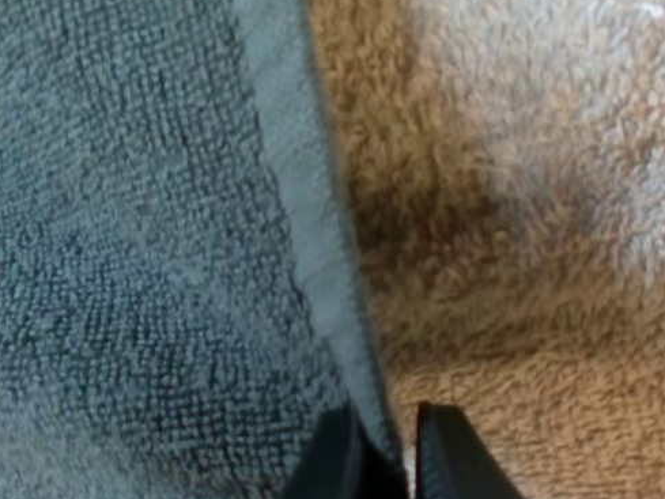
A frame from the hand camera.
From the viewpoint of this photo, the spot at column 254, row 176 is 14.0 centimetres away.
The depth of the spot at column 467, row 312 is 15.0 centimetres.
Going straight from the spot at column 362, row 4 to the spot at column 652, row 475 covers 9.7 centimetres.
